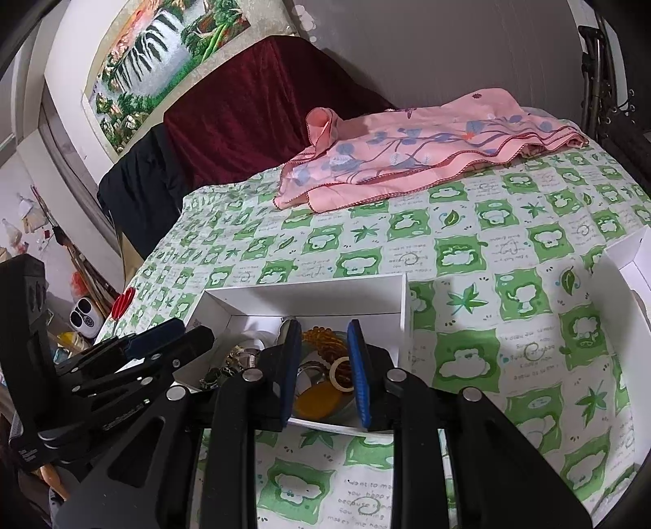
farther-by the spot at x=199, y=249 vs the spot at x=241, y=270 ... 0.11 meters
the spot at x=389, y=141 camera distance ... 0.35 meters
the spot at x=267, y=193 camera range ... 0.42 meters
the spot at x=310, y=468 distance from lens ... 0.12 meters
